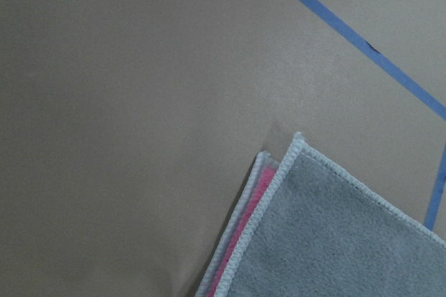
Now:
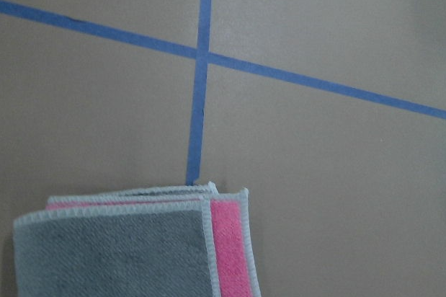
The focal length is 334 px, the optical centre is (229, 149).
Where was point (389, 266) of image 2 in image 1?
out of view
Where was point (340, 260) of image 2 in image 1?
out of view
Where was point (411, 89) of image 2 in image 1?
out of view
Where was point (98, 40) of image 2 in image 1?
[384, 75]
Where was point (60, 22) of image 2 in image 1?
[361, 46]
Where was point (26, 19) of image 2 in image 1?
[337, 33]
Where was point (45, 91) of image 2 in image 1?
[337, 110]
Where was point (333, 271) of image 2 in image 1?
out of view
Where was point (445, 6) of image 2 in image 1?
out of view
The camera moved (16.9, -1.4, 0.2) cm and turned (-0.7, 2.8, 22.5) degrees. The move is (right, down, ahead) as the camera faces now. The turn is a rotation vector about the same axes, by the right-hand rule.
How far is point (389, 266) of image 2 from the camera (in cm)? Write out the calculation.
Match in image 1: out of view, so can't triangulate
Estimated depth ≈ 28.5 cm
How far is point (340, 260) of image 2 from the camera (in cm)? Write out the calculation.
Match in image 1: out of view, so can't triangulate
Estimated depth ≈ 27.0 cm
